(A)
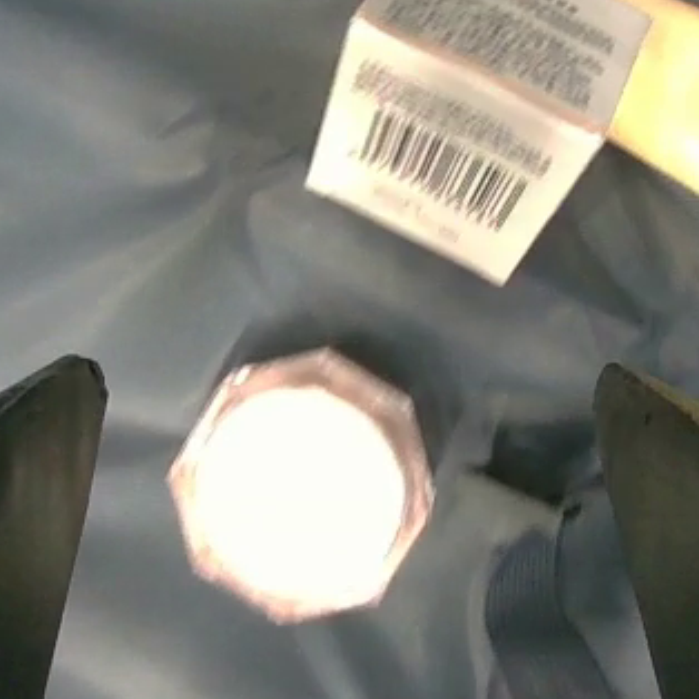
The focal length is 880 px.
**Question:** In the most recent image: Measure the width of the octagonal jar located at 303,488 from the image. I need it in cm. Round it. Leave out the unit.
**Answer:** 6

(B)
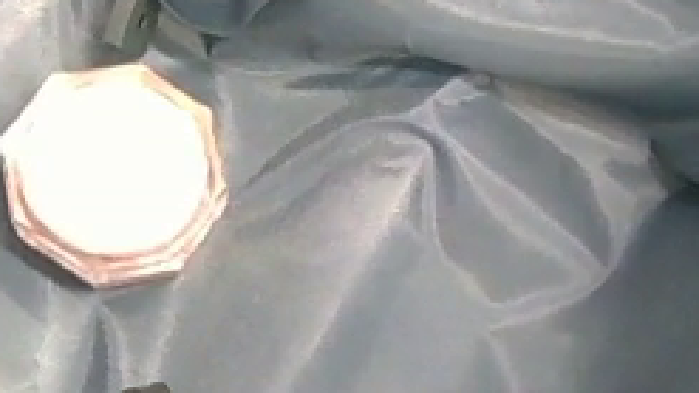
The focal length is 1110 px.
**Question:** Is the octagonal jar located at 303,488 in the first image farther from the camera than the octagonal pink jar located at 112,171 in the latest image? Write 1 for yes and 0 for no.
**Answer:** 0

